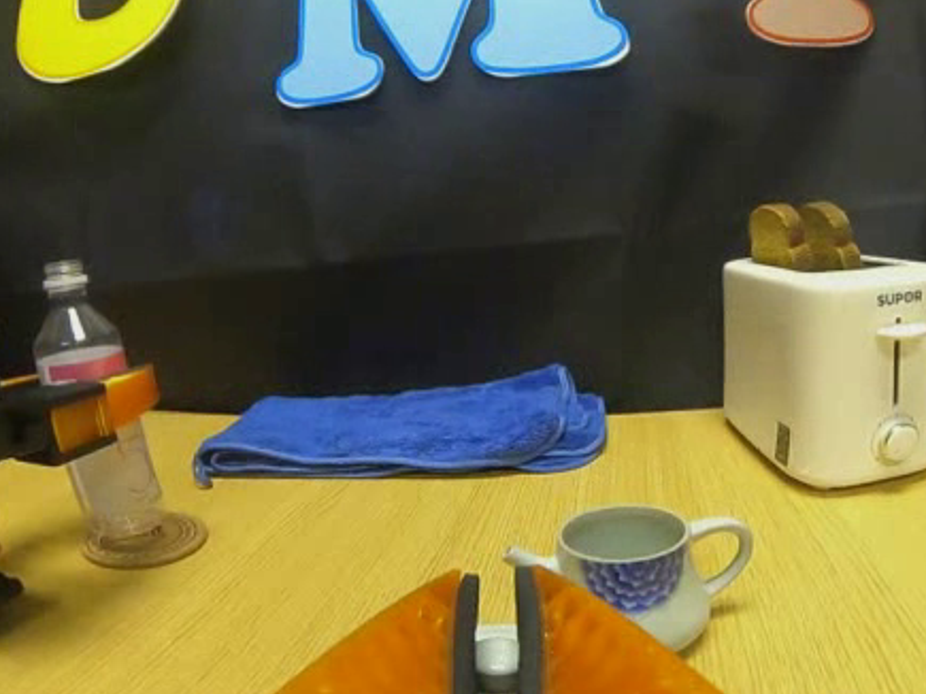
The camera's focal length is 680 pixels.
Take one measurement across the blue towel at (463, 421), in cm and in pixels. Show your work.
True size ≈ 34.5 cm
Opposite edges: (220, 432), (603, 416)
Size in pixels = √((603 - 220)² + (432 - 416)²) = 383 px
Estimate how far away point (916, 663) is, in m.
0.21
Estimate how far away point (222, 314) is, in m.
0.69
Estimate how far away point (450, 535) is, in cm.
41.8
